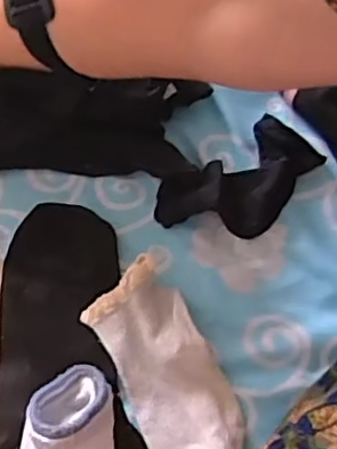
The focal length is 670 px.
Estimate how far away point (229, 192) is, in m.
0.461
